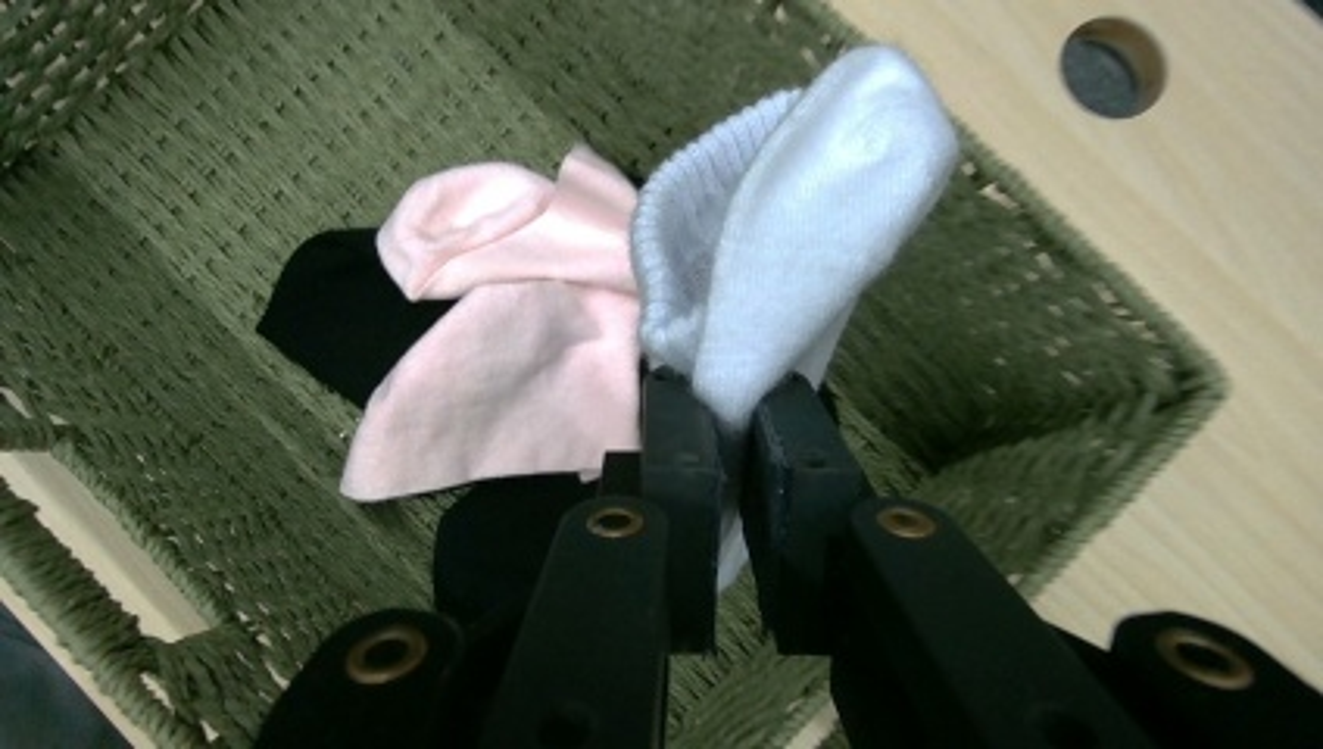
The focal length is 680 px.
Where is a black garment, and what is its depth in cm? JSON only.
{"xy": [341, 323], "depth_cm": 27.9}
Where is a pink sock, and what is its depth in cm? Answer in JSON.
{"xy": [507, 397], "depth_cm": 26.5}
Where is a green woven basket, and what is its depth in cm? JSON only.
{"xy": [1028, 388], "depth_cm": 24.6}
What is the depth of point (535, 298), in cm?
25.6
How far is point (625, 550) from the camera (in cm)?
6.7
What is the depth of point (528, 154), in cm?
29.9
